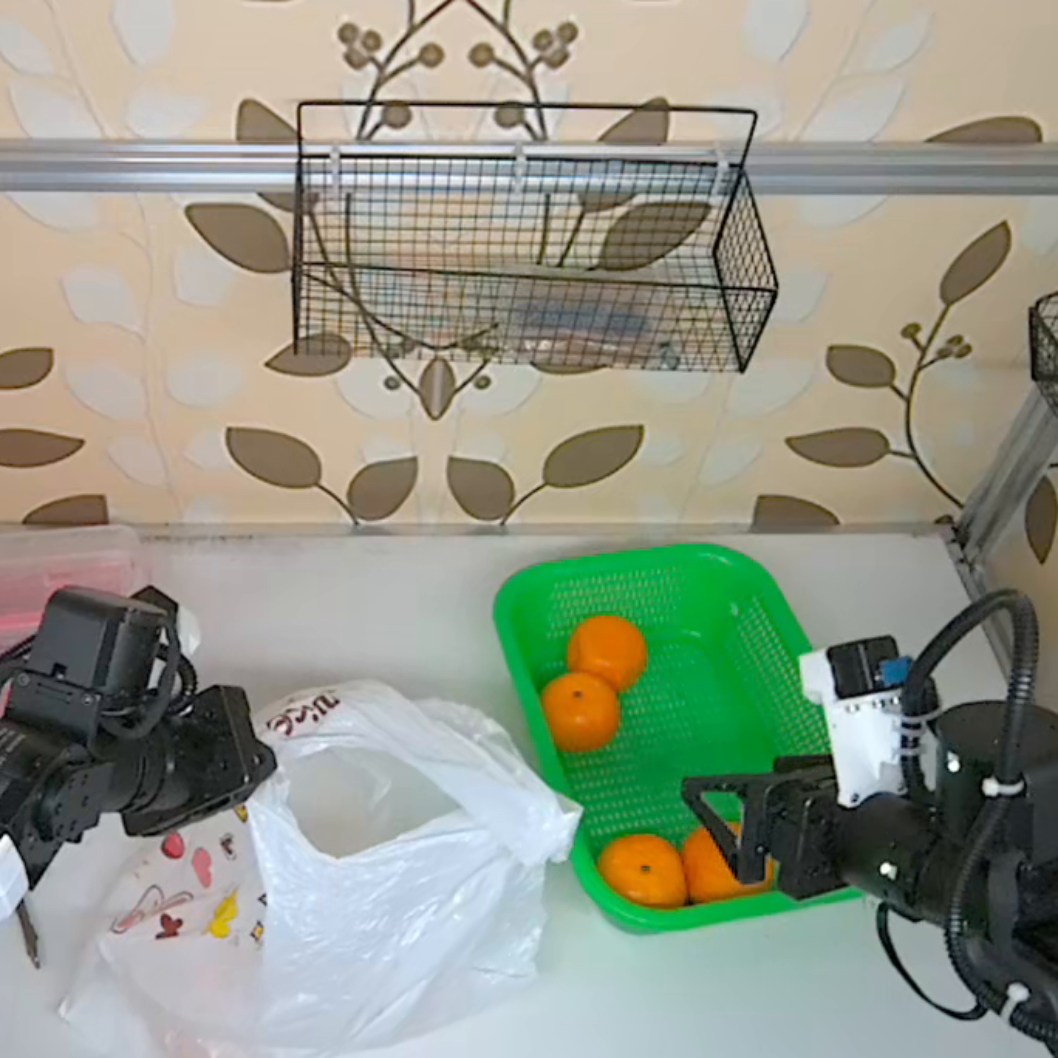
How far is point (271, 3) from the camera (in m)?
0.863
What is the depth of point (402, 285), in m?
1.066
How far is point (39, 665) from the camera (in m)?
0.583
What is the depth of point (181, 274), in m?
1.031
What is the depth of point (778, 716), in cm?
103.1
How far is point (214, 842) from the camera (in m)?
0.839
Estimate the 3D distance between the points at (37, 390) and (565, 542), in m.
0.567
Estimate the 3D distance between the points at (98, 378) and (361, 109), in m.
0.371
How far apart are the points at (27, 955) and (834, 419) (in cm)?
90.9
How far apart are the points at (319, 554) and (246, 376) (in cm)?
20.8
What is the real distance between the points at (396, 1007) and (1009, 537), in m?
0.896
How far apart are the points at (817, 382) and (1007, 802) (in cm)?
69.7
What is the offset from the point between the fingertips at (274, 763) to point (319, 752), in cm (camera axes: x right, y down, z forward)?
3.1, -0.8, -1.2
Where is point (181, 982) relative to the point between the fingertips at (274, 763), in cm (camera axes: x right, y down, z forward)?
-7.0, 16.2, 4.3
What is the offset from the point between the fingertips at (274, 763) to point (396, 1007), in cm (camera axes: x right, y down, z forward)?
8.3, 16.2, -1.2
